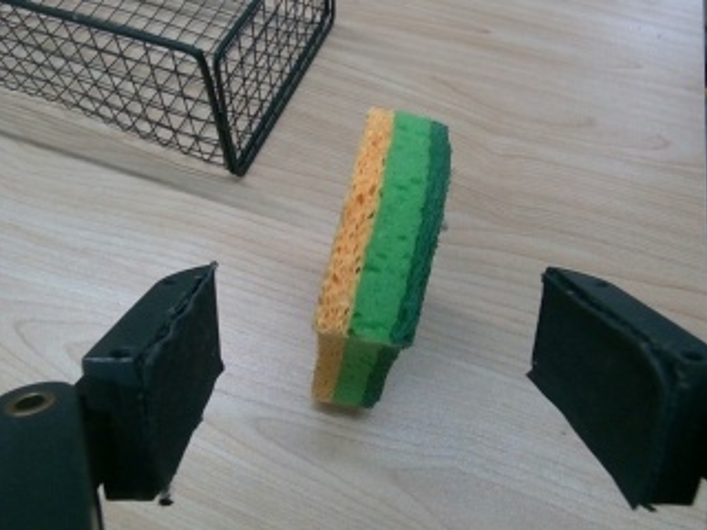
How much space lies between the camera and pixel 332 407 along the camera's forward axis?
0.199 metres

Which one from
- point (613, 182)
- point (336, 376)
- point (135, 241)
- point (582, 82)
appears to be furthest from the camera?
point (582, 82)

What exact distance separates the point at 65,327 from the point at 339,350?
0.441 ft

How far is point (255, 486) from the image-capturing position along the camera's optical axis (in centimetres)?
18.4

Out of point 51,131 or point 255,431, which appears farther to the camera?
point 51,131

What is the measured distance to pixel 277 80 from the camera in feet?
0.937

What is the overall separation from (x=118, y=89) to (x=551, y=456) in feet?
0.971

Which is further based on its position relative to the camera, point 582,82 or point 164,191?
point 582,82

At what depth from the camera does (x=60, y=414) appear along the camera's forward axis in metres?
0.061

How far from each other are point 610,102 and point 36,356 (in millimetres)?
336

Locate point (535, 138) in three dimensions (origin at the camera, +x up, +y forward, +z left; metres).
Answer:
(0.072, 0.276, -0.103)

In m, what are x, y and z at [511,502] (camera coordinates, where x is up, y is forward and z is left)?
(-0.091, 0.186, -0.060)

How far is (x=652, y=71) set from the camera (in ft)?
1.015

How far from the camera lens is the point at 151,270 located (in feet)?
0.740

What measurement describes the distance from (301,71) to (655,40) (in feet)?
0.776

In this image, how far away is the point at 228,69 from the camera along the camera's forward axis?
0.292m

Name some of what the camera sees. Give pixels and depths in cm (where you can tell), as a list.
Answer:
- sponge (387, 255): 12.2 cm
- basket (233, 89)

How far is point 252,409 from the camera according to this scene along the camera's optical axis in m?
0.198
